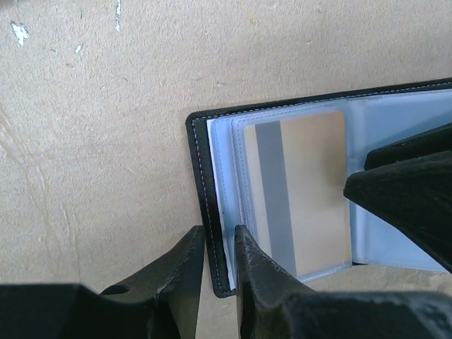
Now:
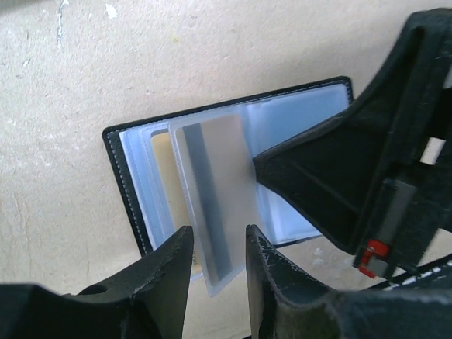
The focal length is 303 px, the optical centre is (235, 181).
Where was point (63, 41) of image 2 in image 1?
[123, 22]
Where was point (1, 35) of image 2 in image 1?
[50, 14]
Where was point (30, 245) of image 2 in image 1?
[80, 262]
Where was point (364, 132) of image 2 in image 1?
moved
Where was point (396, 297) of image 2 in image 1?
on the gripper
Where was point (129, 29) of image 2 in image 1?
[199, 8]
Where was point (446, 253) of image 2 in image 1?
out of view
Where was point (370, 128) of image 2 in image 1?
moved
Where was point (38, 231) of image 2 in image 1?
[89, 246]
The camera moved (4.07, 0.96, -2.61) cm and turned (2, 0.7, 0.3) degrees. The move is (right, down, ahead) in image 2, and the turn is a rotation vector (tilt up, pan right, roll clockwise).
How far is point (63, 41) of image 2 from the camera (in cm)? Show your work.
In image 1: (123, 22)
Lens distortion: small
Corrected for the turn = (123, 22) rotated by (-2, -0.7, -0.3) degrees = (120, 35)
Shift in x = 120 - 63 = 57 px
Pixels from centre = 120 - 235 = -115 px
Depth = (focal length * move right - pixels from centre * move ahead) / shift = (303 * 4.07 - (-115) * (-2.61)) / 57 = (1233.21 - 300.15) / 57 = 933.06 / 57 = 16.4 cm
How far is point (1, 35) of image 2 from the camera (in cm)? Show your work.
In image 1: (50, 14)
Lens distortion: small
Corrected for the turn = (50, 14) rotated by (-2, -0.7, -0.3) degrees = (47, 27)
Shift in x = 47 - 1 = 46 px
Pixels from centre = 47 - 235 = -188 px
Depth = (focal length * move right - pixels from centre * move ahead) / shift = (303 * 4.07 - (-188) * (-2.61)) / 46 = (1233.21 - 490.68) / 46 = 742.53 / 46 = 16.1 cm
